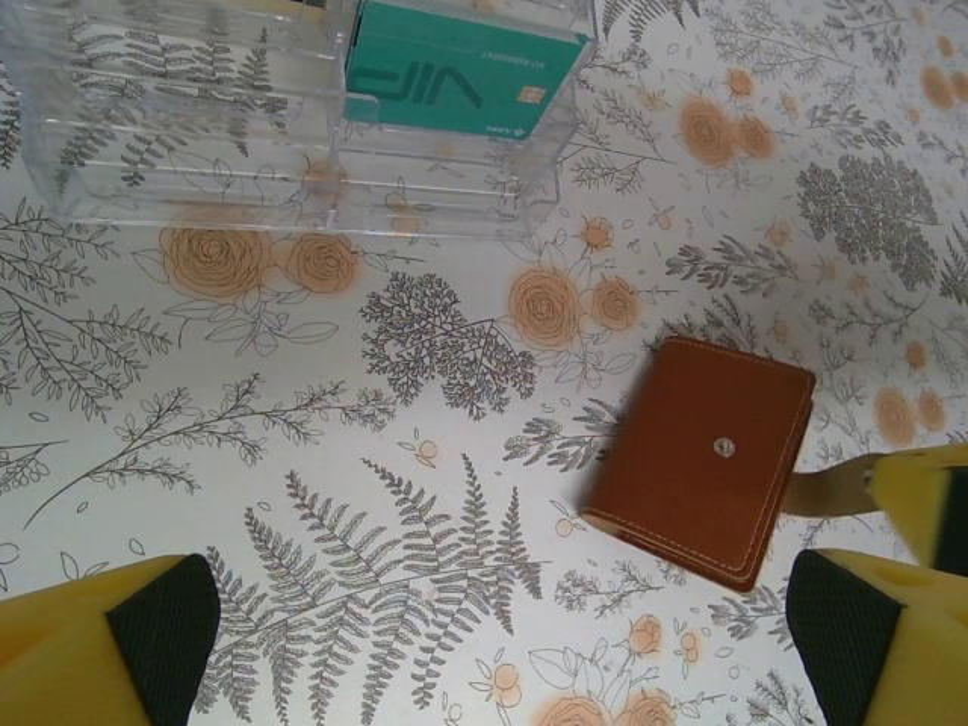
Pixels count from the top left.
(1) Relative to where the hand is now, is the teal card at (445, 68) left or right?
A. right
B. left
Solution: B. left
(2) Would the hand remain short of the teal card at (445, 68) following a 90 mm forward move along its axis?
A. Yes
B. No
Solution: A. Yes
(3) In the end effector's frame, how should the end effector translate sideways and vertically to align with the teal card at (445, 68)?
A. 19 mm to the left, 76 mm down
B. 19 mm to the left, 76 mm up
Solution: B. 19 mm to the left, 76 mm up
